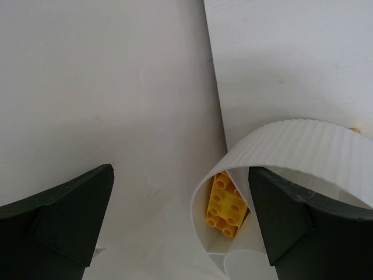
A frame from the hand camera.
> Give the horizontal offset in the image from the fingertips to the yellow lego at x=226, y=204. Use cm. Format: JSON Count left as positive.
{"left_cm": -4}
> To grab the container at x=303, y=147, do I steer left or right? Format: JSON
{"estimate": "right"}
